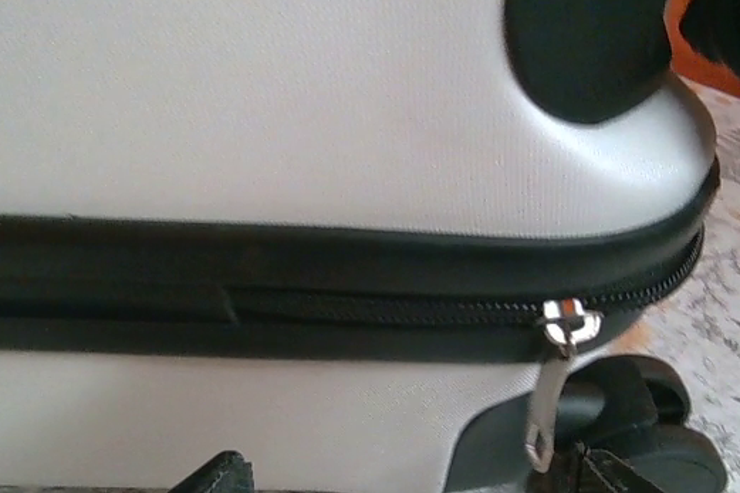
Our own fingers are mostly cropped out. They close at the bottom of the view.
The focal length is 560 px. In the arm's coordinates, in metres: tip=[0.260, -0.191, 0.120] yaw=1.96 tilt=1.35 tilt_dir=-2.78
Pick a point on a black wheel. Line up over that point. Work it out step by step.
Black wheel: pixel (675, 458)
Going straight down, the gripper lands: below the picture
Gap right in the picture ≈ 0.099 m
Gap up in the picture ≈ 0.056 m
Picture right, in the arm's axes = (cos(yaw), sin(yaw)) = (cos(1.96), sin(1.96)) = (-0.379, 0.925)
Picture up, in the arm's axes = (-sin(yaw), cos(yaw)) = (-0.925, -0.379)
Move = gap right * picture right + gap up * picture up = 0.099 * (-0.379, 0.925) + 0.056 * (-0.925, -0.379) = (-0.089, 0.070) m
Target = tip + move = (0.260, -0.191) + (-0.089, 0.070) = (0.171, -0.121) m
Distance to move = sqrt((-0.089)^2 + 0.070^2) = 0.113 m
Lined up before moving (within 0.02 m)? 0.113 >= 0.02, so no
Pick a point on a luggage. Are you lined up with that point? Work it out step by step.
Luggage: pixel (293, 206)
Going straight down, the gripper lands: below the picture
Gap right in the picture ≈ -0.025 m
Gap up in the picture ≈ 0.033 m
Picture right, in the arm's axes = (cos(yaw), sin(yaw)) = (cos(1.96), sin(1.96)) = (-0.379, 0.925)
Picture up, in the arm's axes = (-sin(yaw), cos(yaw)) = (-0.925, -0.379)
Move = gap right * picture right + gap up * picture up = -0.025 * (-0.379, 0.925) + 0.033 * (-0.925, -0.379) = (-0.021, -0.036) m
Target = tip + move = (0.260, -0.191) + (-0.021, -0.036) = (0.239, -0.227) m
Distance to move = sqrt((-0.021)^2 + (-0.036)^2) = 0.042 m
Lined up (within 0.02 m)? 0.042 >= 0.02, so no
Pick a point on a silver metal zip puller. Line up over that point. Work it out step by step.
Silver metal zip puller: pixel (570, 327)
Going straight down, the gripper lands: below the picture
Gap right in the picture ≈ 0.032 m
Gap up in the picture ≈ 0.031 m
Picture right, in the arm's axes = (cos(yaw), sin(yaw)) = (cos(1.96), sin(1.96)) = (-0.379, 0.925)
Picture up, in the arm's axes = (-sin(yaw), cos(yaw)) = (-0.925, -0.379)
Move = gap right * picture right + gap up * picture up = 0.032 * (-0.379, 0.925) + 0.031 * (-0.925, -0.379) = (-0.041, 0.018) m
Target = tip + move = (0.260, -0.191) + (-0.041, 0.018) = (0.219, -0.173) m
Distance to move = sqrt((-0.041)^2 + 0.018^2) = 0.045 m
Lined up before moving (within 0.02 m)? 0.045 >= 0.02, so no
